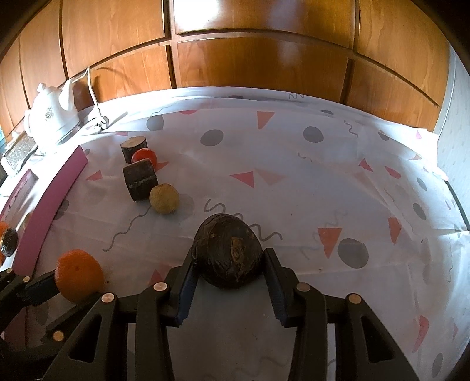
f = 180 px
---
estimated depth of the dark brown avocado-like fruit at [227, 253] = 0.099 metres
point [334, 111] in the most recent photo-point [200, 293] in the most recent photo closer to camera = point [200, 293] in the most recent photo
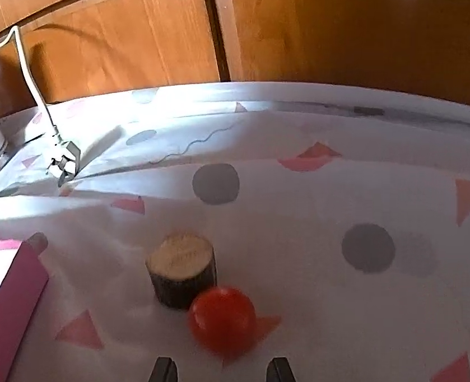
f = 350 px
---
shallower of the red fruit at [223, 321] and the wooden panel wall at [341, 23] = the red fruit
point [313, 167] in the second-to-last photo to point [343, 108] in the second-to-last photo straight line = 0.251 metres
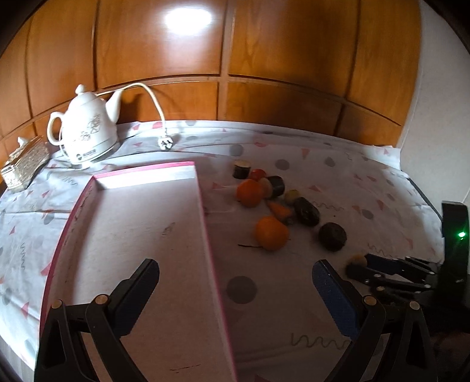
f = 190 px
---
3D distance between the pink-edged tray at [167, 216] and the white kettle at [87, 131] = 0.299 metres
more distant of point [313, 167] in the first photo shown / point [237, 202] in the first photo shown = point [313, 167] in the first photo shown
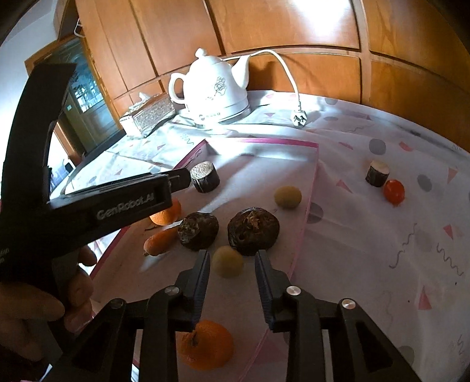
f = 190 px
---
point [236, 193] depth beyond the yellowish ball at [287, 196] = 0.046 metres
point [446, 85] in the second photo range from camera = 0.288 metres
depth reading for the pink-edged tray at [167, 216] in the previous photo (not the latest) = 0.229 metres
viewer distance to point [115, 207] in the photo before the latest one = 0.233 metres
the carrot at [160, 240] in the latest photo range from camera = 0.185 metres
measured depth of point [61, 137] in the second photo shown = 0.282 metres
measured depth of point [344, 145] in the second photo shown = 0.263 metres
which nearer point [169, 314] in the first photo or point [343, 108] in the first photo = point [169, 314] in the first photo
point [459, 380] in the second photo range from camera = 0.112 metres
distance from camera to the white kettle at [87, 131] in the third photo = 0.294 metres
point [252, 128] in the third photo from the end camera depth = 0.293 metres
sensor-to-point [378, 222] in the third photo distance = 0.268 metres
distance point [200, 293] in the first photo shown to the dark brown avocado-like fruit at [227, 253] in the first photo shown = 0.034 metres
